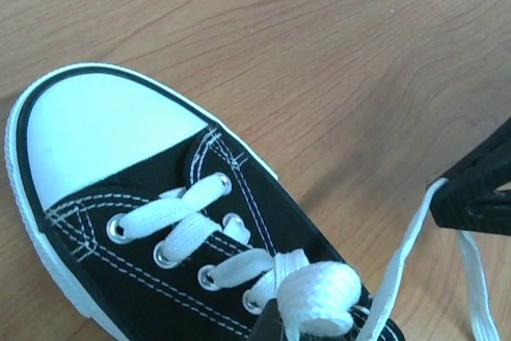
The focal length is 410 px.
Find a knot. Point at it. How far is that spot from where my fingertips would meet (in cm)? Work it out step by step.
Where the fingertips would meet: pixel (297, 325), depth ≈ 9.5 cm
Knot: pixel (317, 295), depth ≈ 8.0 cm
Forward = object depth - fingertip depth = 8.0 - 9.5 = -1.5 cm
Right of the fingertips ≈ 0.4 cm
Down from the fingertips ≈ -1.1 cm
Distance = sqrt(forward^2 + right^2 + down^2) = sqrt((-1.5)^2 + 0.4^2 + (-1.1)^2) = 1.9 cm
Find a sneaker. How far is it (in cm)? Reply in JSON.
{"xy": [165, 229], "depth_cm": 13.3}
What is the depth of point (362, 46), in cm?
28.2
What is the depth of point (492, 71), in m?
0.325
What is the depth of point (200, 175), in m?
0.153
